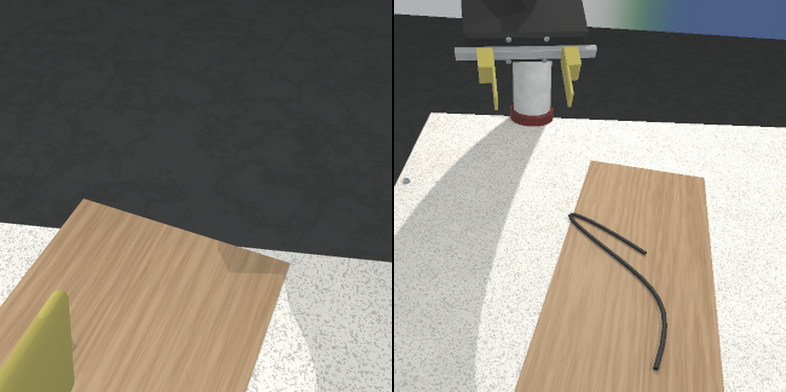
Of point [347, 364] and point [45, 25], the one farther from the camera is point [45, 25].
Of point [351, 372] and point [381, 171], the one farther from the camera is point [381, 171].
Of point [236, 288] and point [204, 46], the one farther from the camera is point [204, 46].
